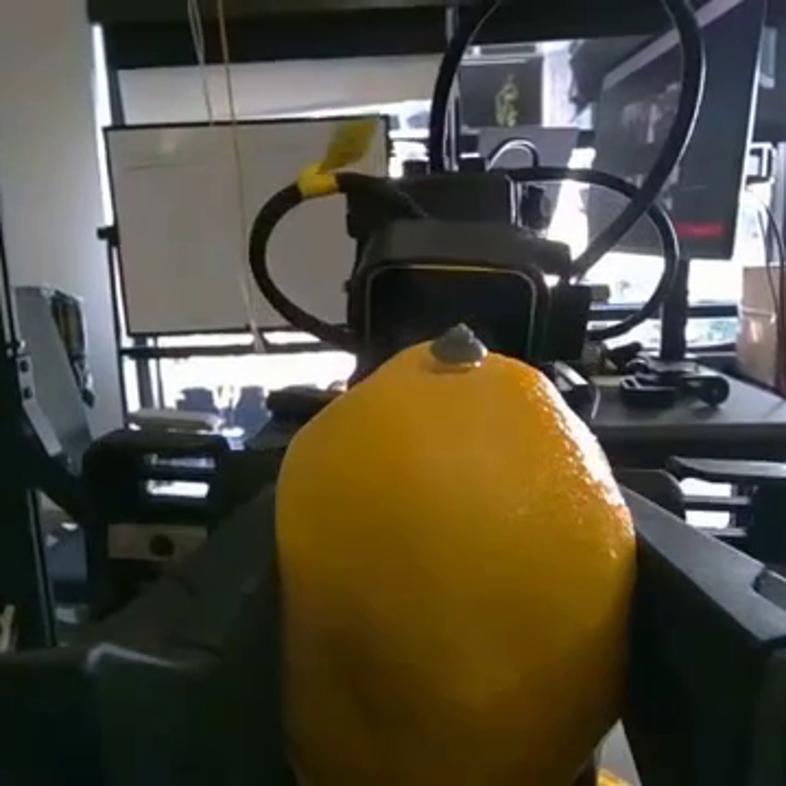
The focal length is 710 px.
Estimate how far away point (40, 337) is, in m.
2.10
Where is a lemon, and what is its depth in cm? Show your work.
Location: (459, 544)
Edge pixels: (280, 556), (634, 556)
Size in the image = 634 - 280 = 354 px
Physical size ≈ 4.3 cm
Depth = focal length · physical size / size in the image = 710 · 4.3 / 354 = 8.6 cm
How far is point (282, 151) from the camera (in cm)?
268.4
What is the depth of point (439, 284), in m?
0.18
